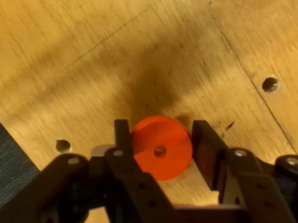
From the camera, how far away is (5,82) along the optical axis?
174 mm

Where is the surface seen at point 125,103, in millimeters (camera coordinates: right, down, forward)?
(-15, -5, 186)

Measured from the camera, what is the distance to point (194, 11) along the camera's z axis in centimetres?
17.4

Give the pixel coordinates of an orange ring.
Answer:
[162,147]

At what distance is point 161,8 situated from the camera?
0.17m

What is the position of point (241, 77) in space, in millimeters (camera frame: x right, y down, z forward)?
(54, -21, 188)

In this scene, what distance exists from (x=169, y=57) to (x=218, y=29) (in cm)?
3.2

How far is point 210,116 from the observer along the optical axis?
0.636 ft

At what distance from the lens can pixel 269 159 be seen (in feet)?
0.68

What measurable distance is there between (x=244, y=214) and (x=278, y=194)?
0.01 m

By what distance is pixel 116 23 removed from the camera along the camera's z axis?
17.1cm

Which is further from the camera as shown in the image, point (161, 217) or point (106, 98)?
point (106, 98)

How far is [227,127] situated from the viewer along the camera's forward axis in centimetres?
19.8

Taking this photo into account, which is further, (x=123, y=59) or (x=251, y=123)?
(x=251, y=123)

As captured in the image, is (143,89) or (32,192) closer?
(32,192)

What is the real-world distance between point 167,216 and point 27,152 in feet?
0.44

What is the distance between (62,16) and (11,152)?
44.01 inches

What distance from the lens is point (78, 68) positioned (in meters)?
0.18
